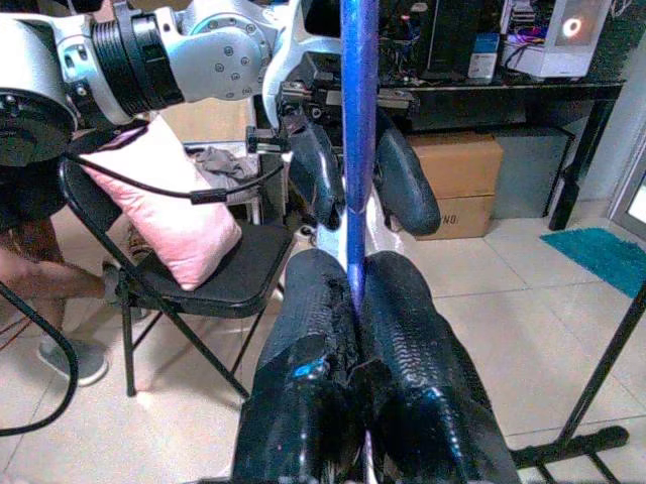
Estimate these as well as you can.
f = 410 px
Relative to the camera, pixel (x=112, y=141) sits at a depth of 0.914 m.
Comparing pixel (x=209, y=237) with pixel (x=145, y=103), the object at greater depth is pixel (x=209, y=237).
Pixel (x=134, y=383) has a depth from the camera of 1.087 m.
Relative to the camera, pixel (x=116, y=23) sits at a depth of 0.250 m.
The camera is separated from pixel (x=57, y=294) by 1.015 m.
